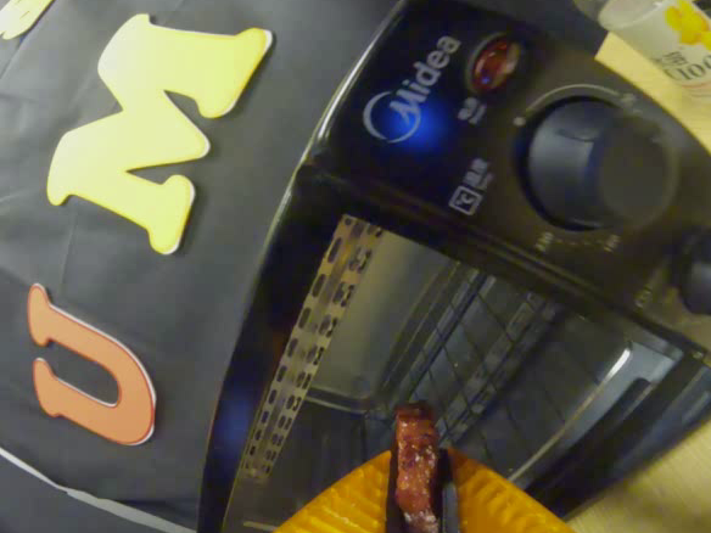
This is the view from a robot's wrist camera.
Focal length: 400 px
Q: The point at x=457, y=478 or the point at x=205, y=422: which one is farther away from the camera?
A: The point at x=205, y=422
Q: What's the distance from my viewpoint to the point at x=169, y=500?
A: About 70.1cm
Q: Who is nearer to the camera, the point at x=430, y=450 or the point at x=102, y=467?
A: The point at x=430, y=450
